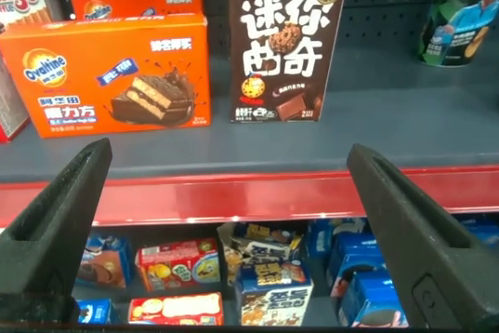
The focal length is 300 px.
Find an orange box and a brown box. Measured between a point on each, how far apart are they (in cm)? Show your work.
Orange box: at (111, 76), depth: about 25.8 cm
Brown box: at (282, 27), depth: about 24.2 cm
Gap across the image: about 14.7 cm
Depth gap = 25.8 - 24.2 = 1.6 cm
Straight-line distance = sqrt(gap across the image^2 + depth gap^2) = sqrt(14.7^2 + 1.6^2) = 14.8 cm
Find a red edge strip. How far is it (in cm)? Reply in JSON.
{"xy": [222, 197], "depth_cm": 24.5}
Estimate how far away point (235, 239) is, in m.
0.505
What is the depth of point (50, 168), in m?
0.258
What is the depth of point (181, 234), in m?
0.579
